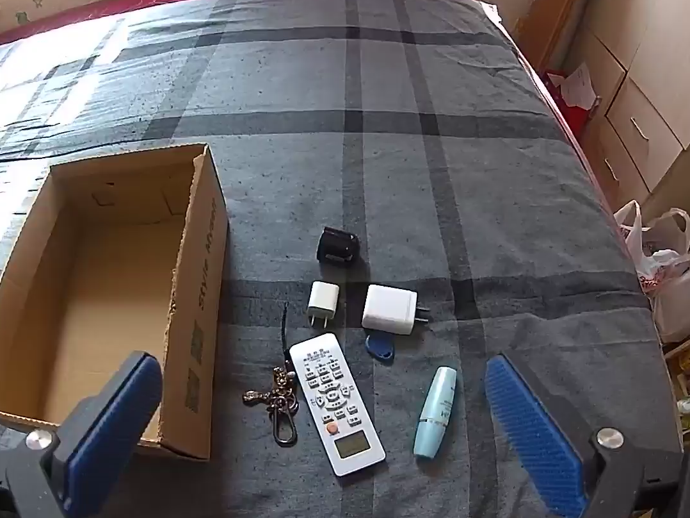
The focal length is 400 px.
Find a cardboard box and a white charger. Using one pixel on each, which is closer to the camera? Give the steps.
Cardboard box: pixel (115, 266), depth ~ 43.4 cm
White charger: pixel (389, 309), depth ~ 37.9 cm
Depths: 37.9 < 43.4
Answer: white charger
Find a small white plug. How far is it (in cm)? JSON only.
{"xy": [321, 306], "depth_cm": 38.5}
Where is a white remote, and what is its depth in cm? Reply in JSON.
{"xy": [346, 431], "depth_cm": 31.9}
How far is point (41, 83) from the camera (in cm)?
70.8
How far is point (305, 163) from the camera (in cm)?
52.5
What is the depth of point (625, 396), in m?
0.31
